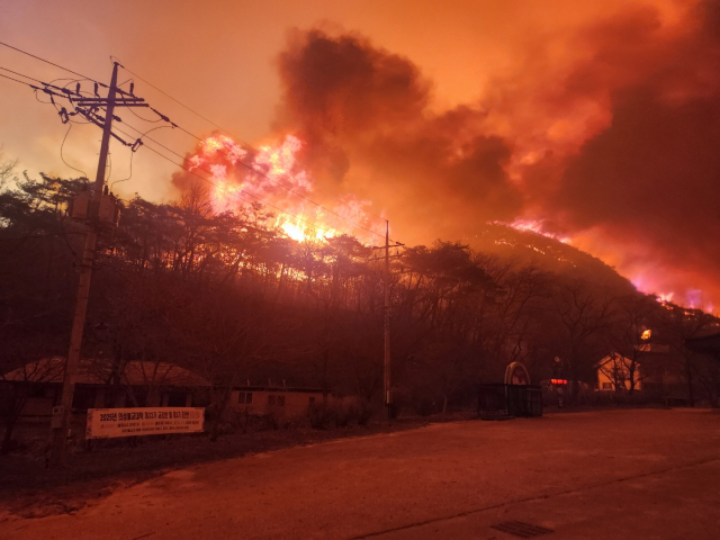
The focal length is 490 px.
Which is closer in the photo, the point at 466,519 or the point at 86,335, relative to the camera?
the point at 466,519

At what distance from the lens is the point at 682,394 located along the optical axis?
218ft

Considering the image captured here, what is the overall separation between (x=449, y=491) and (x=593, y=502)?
102 inches

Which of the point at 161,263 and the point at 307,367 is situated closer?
the point at 161,263

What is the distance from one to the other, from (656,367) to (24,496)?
7621cm

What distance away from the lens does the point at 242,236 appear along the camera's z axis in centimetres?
4366

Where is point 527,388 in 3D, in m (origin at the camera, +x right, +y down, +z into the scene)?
(10.71, 7.61, 31.31)

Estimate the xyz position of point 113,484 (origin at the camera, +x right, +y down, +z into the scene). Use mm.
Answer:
(-5463, 4741, 10805)

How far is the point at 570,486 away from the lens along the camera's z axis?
9797 millimetres

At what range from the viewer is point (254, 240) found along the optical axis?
44.8m

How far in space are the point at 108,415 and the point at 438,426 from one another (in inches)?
619

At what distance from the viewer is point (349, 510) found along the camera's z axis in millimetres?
8406

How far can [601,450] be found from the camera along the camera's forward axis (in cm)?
1488

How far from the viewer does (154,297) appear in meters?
18.8

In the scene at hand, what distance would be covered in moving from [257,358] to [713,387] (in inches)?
1925

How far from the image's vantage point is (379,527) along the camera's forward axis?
738 cm

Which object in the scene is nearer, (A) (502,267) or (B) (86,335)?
(B) (86,335)

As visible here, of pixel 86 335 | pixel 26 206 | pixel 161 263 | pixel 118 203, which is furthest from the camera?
pixel 26 206

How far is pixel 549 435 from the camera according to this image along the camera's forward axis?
63.1 feet

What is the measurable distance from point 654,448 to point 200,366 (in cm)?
1581

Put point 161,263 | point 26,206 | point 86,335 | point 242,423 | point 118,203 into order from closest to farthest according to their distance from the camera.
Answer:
point 118,203, point 242,423, point 86,335, point 161,263, point 26,206

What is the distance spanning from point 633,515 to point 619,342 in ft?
205

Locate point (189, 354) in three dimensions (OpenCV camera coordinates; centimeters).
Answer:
(-641, 320, 1838)
